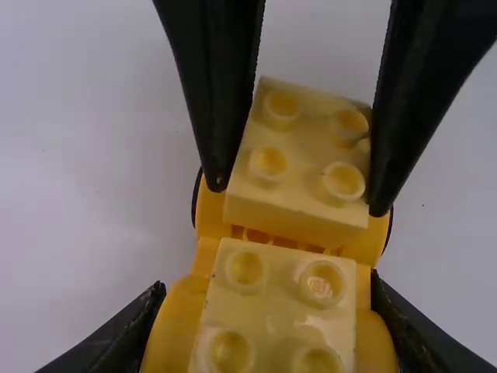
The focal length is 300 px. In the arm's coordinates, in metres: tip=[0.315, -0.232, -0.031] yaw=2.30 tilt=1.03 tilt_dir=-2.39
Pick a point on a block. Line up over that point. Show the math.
Block: at (278, 314)
Where the gripper would land: (256, 299)
Offset right in the image ≈ 0.006 m
Offset up in the image ≈ -0.012 m
Image right, in the arm's axes = (cos(yaw), sin(yaw)) = (cos(2.30), sin(2.30)) = (-0.666, 0.746)
Image up, in the arm's axes = (-sin(yaw), cos(yaw)) = (-0.746, -0.666)
Move = offset right × image right + offset up × image up = 0.006 × (-0.666, 0.746) + (-0.012) × (-0.746, -0.666) = (0.005, 0.012) m
Target = tip + move = (0.315, -0.232) + (0.005, 0.012) = (0.320, -0.220) m
Distance to move = √(0.005² + 0.012²) = 0.013 m
Lined up already (within 0.02 m)? 0.013 < 0.02, so yes
